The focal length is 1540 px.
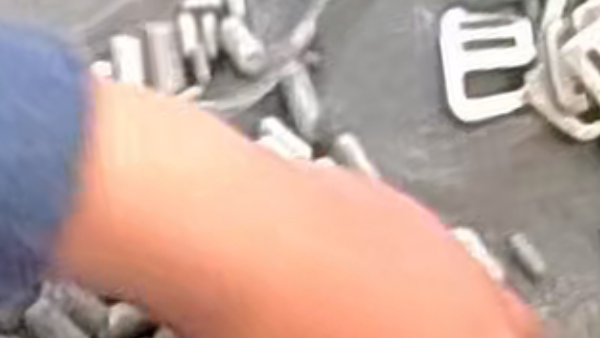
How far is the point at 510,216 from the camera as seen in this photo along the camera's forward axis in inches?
16.83

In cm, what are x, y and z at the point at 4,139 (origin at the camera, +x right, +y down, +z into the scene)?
(-5.3, -0.5, 27.9)

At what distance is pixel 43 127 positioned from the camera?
0.282 metres

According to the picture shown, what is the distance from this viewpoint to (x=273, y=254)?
309 mm

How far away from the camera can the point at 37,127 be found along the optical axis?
282mm

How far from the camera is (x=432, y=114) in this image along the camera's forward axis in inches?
17.04

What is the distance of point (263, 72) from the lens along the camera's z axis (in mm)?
426

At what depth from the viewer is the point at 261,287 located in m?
0.307

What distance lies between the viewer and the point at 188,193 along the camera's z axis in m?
0.303

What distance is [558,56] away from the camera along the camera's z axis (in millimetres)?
423
